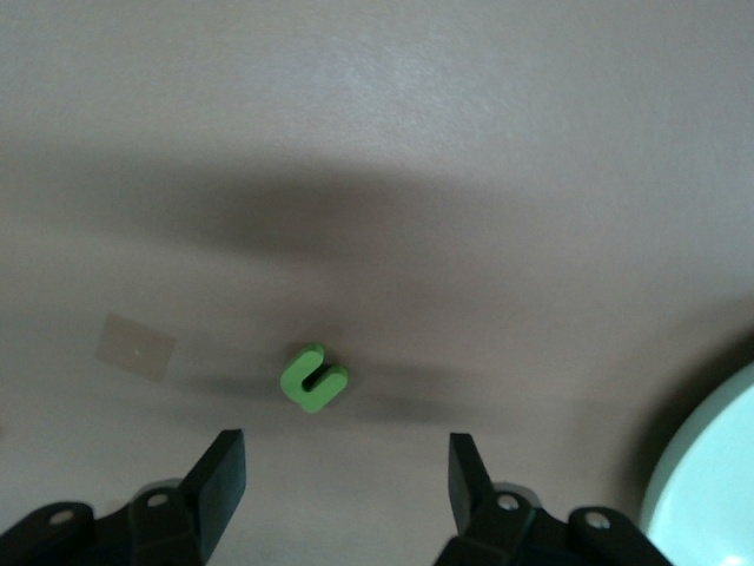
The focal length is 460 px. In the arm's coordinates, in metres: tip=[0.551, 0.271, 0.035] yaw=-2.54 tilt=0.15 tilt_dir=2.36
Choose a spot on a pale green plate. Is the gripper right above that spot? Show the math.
Pale green plate: pixel (713, 489)
Spot straight below the gripper: (352, 394)
Gap right in the picture ≈ 0.173 m
Gap up in the picture ≈ -0.054 m
Picture right, in the arm's axes = (cos(yaw), sin(yaw)) = (cos(-2.54), sin(-2.54)) = (-0.824, -0.566)
Picture up, in the arm's axes = (-sin(yaw), cos(yaw)) = (0.566, -0.824)
Move = gap right × picture right + gap up × picture up = 0.173 × (-0.824, -0.566) + (-0.054) × (0.566, -0.824) = (-0.173, -0.053) m
New position = tip + move = (0.551, 0.271) + (-0.173, -0.053) = (0.378, 0.218) m
Length of the move = √((-0.173)² + (-0.053)²) = 0.181 m
Lined up (within 0.02 m)? 0.181 ≥ 0.02, so no
